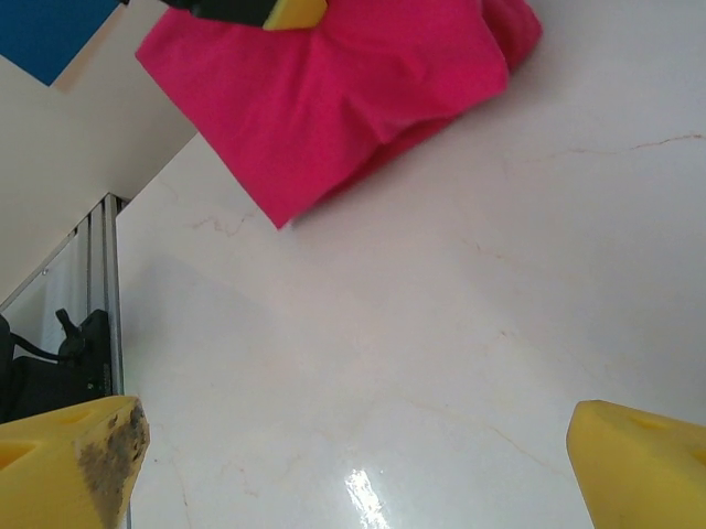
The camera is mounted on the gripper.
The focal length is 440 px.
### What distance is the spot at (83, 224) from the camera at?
59.0 centimetres

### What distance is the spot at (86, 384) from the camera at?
37.6 centimetres

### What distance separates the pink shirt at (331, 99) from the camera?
25.3 centimetres

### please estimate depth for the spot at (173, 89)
26.1 centimetres

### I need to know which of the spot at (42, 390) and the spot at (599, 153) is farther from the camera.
the spot at (42, 390)

